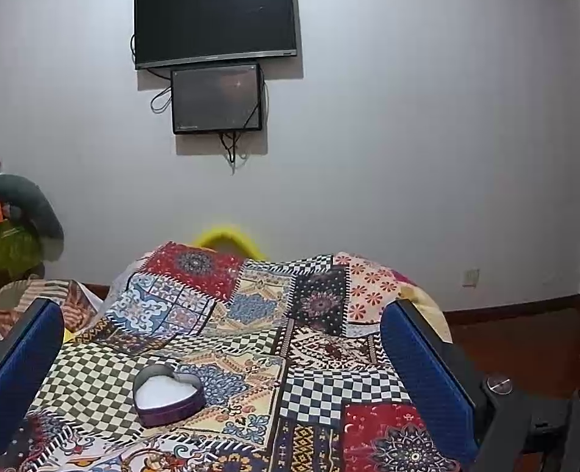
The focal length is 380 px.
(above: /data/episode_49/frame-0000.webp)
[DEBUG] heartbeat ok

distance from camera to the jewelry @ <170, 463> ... 1.1 ft
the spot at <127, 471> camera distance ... 1.0 ft
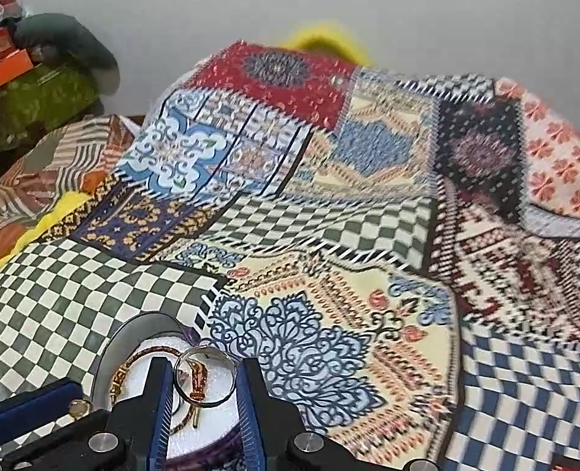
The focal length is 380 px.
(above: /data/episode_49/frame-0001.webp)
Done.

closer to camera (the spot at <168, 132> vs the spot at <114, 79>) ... the spot at <168, 132>
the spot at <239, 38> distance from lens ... 4.1 ft
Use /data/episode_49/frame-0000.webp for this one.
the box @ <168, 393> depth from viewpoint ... 1.5 ft
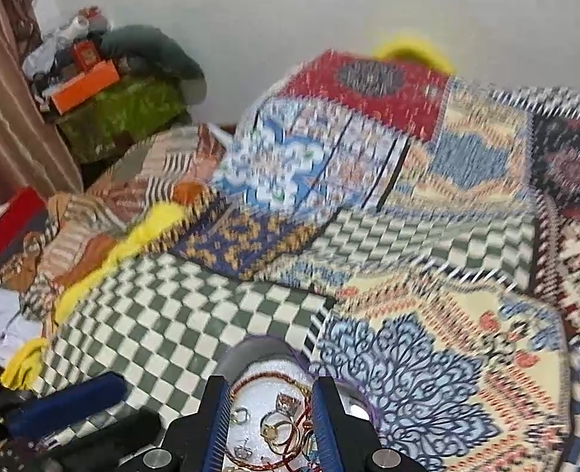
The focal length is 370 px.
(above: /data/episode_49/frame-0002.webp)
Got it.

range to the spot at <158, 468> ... 0.2 ft
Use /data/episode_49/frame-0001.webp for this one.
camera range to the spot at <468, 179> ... 1.5 ft
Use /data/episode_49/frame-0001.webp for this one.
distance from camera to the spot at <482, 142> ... 1.6 ft
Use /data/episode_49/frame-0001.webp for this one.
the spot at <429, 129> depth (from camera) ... 1.7 ft
